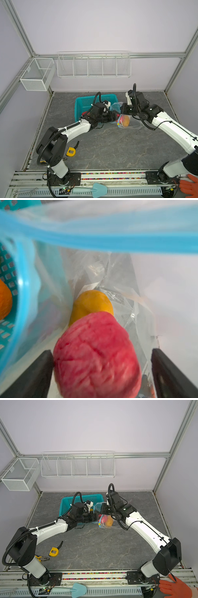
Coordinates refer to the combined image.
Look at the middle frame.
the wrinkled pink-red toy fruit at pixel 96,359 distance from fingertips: 0.018 metres.
